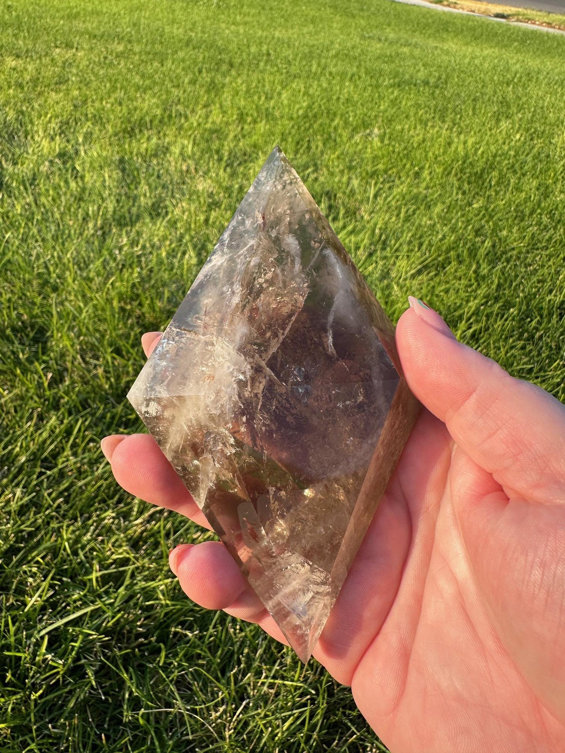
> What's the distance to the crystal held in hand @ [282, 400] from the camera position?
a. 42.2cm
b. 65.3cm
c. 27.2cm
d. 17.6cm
d. 17.6cm
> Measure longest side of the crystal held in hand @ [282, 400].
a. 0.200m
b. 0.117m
b. 0.117m
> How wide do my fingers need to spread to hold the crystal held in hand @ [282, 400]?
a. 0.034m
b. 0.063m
b. 0.063m
